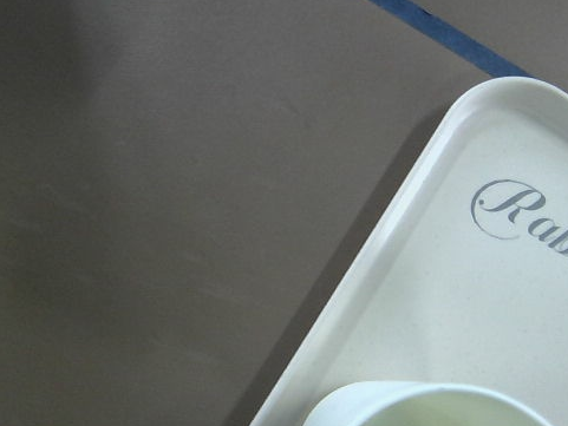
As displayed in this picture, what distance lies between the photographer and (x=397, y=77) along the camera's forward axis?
234 millimetres

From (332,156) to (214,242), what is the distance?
60 mm

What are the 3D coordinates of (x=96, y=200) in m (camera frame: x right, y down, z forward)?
(-0.074, -0.005, 0.214)

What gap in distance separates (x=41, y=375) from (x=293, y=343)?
95 millimetres

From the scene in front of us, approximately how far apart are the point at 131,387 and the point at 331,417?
0.076m

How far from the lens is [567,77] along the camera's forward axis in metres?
0.242

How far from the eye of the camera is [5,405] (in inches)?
7.83

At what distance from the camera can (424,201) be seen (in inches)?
8.87

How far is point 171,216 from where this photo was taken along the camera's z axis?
21.6 cm

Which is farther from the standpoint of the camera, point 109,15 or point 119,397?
point 109,15

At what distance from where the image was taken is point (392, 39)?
23.7cm

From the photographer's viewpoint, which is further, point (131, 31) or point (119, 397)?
point (131, 31)

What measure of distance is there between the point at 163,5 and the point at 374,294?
148 mm

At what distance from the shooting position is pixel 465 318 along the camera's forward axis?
22.1 centimetres

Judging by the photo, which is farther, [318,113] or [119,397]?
[318,113]

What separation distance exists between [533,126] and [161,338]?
0.575 ft

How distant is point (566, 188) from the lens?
0.233 metres

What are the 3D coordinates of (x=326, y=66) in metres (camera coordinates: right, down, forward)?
(0.018, -0.062, 0.232)

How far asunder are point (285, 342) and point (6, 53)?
162 mm

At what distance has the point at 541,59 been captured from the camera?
0.242 meters

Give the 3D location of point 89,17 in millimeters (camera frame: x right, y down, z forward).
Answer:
(-81, -81, 225)
